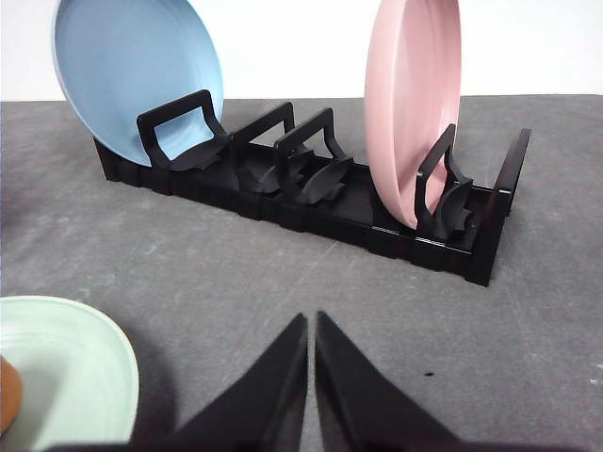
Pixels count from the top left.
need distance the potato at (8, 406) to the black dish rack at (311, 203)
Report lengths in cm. Around 25.2 cm.
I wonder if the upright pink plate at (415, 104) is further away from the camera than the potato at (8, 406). Yes.
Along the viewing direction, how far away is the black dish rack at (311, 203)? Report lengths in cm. Around 38.0 cm.
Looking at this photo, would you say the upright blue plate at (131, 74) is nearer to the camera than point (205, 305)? No.
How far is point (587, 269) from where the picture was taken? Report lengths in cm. Around 32.3 cm.
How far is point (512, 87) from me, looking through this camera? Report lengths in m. Around 0.674 m.
